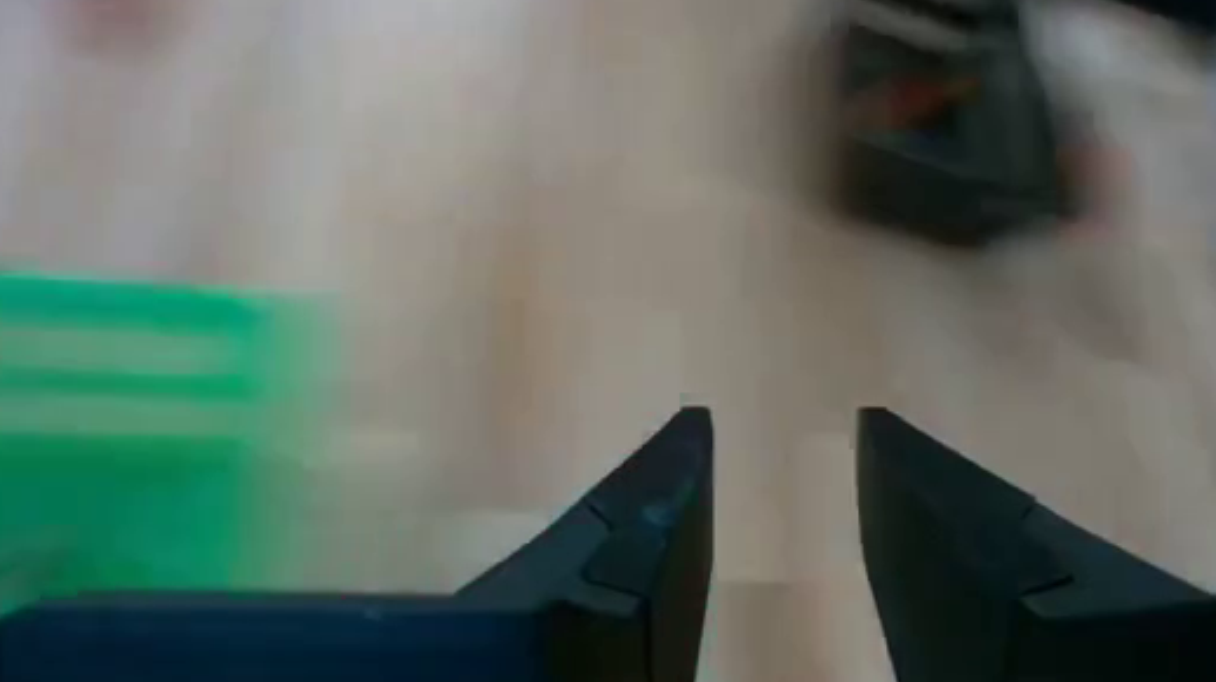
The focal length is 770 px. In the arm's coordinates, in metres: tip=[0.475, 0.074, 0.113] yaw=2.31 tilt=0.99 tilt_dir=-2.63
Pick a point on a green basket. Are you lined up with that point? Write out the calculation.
Green basket: at (130, 377)
Spot straight below the gripper: (617, 629)
Error right in the picture ≈ -0.119 m
Error up in the picture ≈ 0.037 m
Picture right, in the arm's axes = (cos(yaw), sin(yaw)) = (cos(2.31), sin(2.31)) = (-0.674, 0.739)
Picture up, in the arm's axes = (-sin(yaw), cos(yaw)) = (-0.739, -0.674)
Move = error right × picture right + error up × picture up = -0.119 × (-0.674, 0.739) + 0.037 × (-0.739, -0.674) = (0.053, -0.113) m
Goal = tip + move = (0.475, 0.074) + (0.053, -0.113) = (0.528, -0.039) m
Distance to move = √(0.053² + (-0.113)²) = 0.125 m
Lined up (within 0.02 m)? 0.125 ≥ 0.02, so no
